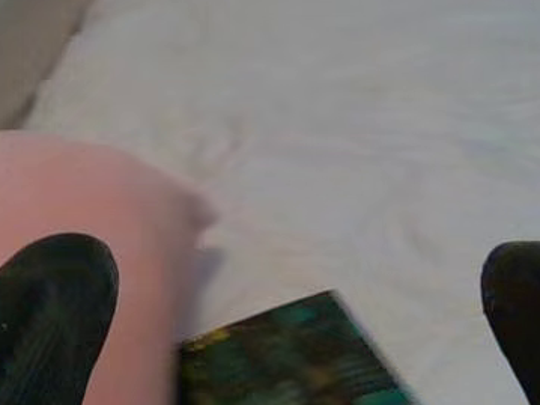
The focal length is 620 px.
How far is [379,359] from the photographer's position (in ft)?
0.965

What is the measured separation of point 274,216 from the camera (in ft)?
1.344

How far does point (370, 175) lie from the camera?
432mm

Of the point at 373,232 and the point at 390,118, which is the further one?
the point at 390,118

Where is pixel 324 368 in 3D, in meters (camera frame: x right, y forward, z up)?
(0.026, 0.293, -0.079)

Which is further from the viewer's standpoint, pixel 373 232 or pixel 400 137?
pixel 400 137

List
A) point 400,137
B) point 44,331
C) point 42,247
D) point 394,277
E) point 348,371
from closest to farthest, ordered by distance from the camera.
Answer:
point 44,331 < point 42,247 < point 348,371 < point 394,277 < point 400,137

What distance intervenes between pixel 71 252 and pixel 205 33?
0.631 meters

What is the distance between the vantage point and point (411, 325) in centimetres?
31.9

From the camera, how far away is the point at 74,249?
94mm

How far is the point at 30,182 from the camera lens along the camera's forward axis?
0.233m

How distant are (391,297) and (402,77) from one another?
0.264 meters

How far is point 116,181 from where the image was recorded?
254 mm

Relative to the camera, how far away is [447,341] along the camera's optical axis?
30.8 centimetres

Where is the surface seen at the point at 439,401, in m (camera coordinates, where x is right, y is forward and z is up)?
(0.077, 0.280, -0.090)

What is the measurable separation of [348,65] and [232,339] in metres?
0.340

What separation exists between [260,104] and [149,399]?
0.384 m

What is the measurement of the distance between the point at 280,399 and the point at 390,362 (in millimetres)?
59

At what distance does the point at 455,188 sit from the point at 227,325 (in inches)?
7.22

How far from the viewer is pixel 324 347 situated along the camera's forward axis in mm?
305

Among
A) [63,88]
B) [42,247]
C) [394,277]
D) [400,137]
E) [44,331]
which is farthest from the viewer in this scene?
[63,88]

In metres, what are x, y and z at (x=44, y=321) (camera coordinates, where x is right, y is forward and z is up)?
(-0.027, 0.073, -0.014)

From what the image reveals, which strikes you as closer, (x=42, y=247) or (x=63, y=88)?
(x=42, y=247)
